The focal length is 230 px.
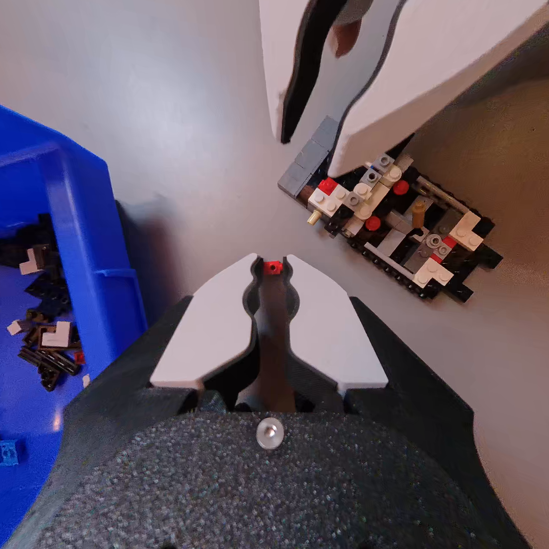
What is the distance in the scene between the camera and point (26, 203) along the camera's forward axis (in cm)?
13.7

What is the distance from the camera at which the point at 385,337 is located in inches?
3.02

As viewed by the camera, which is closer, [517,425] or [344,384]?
[344,384]

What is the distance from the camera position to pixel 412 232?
13.4cm

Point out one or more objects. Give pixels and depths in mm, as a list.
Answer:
- small red brick (272,266): 145 mm
- grey table (166,98): 150 mm
- brick assembly (389,226): 134 mm

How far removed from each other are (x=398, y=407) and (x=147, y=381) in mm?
66

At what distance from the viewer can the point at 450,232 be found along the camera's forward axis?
12.7cm

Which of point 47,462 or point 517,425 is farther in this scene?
point 47,462

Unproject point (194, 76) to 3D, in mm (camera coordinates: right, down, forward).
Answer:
(-52, -127, 147)

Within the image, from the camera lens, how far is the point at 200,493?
4.1 centimetres

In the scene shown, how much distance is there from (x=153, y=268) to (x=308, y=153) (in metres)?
0.124

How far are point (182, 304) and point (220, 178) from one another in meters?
0.095

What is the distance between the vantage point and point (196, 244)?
0.152m

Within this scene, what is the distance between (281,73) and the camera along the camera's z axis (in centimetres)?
7.1

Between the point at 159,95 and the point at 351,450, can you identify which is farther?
the point at 159,95

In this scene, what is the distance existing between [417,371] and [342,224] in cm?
7.7

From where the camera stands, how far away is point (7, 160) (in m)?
0.104

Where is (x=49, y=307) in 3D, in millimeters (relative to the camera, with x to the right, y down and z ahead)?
(-149, 22, 152)
